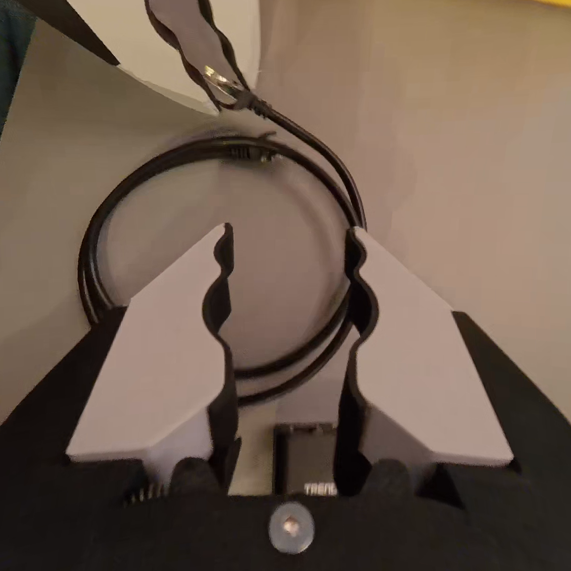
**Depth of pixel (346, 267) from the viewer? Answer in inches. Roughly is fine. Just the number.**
5

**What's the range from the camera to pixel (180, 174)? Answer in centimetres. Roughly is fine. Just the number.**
22

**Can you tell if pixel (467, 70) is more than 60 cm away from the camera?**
No

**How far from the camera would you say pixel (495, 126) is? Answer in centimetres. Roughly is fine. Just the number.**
25

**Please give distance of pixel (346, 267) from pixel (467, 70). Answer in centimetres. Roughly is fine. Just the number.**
21

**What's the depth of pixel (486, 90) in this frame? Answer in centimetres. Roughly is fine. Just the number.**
25

